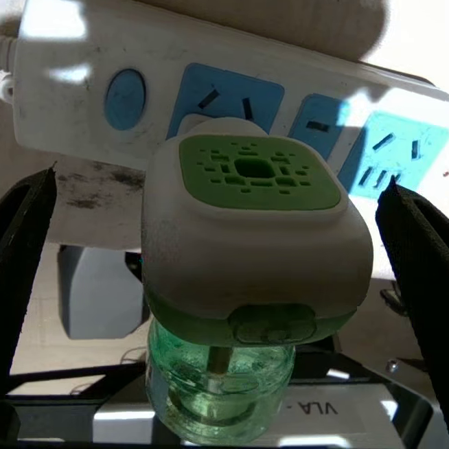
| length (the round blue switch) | 2.0 cm |
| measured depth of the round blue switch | 14.7 cm |
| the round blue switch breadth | 1.3 cm |
